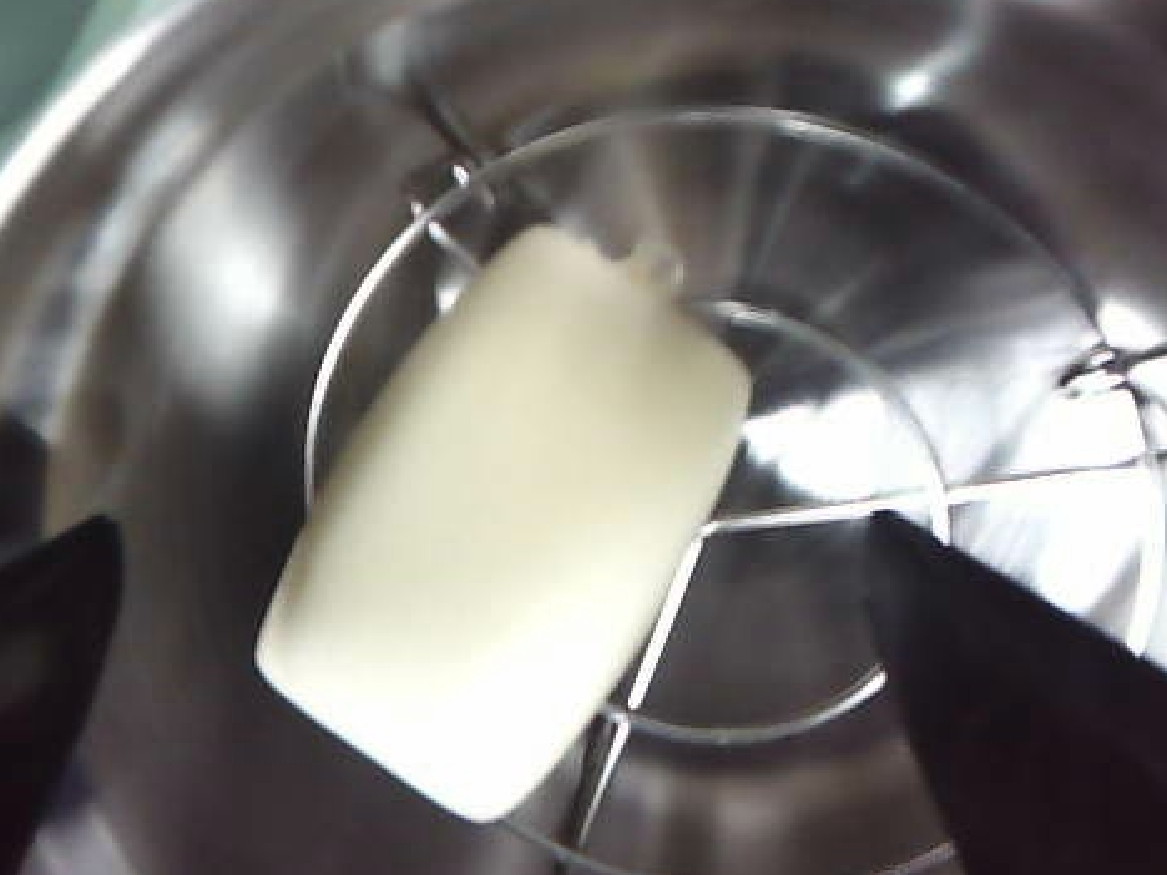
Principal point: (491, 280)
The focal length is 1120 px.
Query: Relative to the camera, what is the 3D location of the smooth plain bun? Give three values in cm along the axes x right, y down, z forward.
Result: (0.2, 2.3, 11.2)
